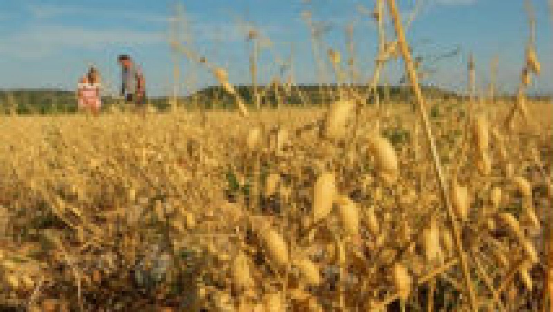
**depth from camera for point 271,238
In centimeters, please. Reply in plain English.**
The distance between the lens and point 271,238 is 51.0 cm.

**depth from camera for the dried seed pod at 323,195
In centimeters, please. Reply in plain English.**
The distance between the lens and the dried seed pod at 323,195 is 48.3 cm.

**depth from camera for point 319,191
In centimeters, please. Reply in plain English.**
The distance between the lens and point 319,191 is 48.4 cm.

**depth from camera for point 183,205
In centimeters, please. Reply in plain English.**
The distance between the lens and point 183,205 is 68.2 cm.

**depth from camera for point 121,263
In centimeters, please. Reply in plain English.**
The distance between the lens and point 121,263 is 71.2 cm.

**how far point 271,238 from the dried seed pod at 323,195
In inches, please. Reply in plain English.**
The straight-line distance between point 271,238 and the dried seed pod at 323,195 is 1.7 in.

